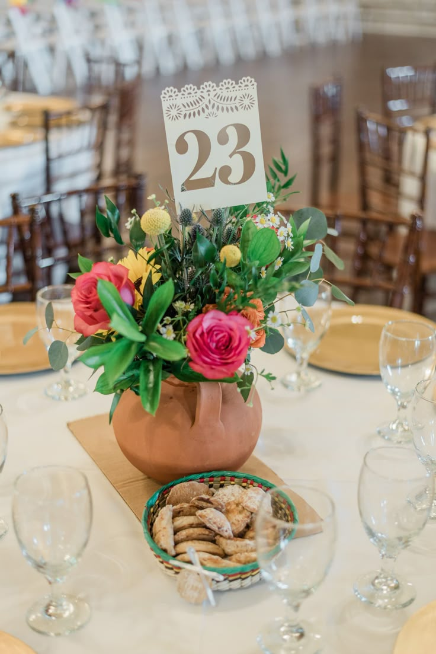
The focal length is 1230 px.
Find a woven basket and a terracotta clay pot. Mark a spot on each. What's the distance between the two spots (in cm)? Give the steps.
Woven basket: at (214, 482), depth: about 166.4 cm
Terracotta clay pot: at (188, 429), depth: about 166.6 cm
Gap across the image: about 8.1 cm
Depth gap = 166.6 - 166.4 = 0.2 cm
Total distance = sqrt(gap across the image^2 + depth gap^2) = sqrt(8.1^2 + 0.2^2) = 8.1 cm
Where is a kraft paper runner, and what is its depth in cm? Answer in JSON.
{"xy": [143, 484], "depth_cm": 175.3}
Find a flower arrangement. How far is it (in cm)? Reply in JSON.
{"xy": [196, 293], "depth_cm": 163.4}
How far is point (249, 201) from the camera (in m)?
1.679
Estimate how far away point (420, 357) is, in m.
1.897
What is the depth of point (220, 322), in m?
1.525
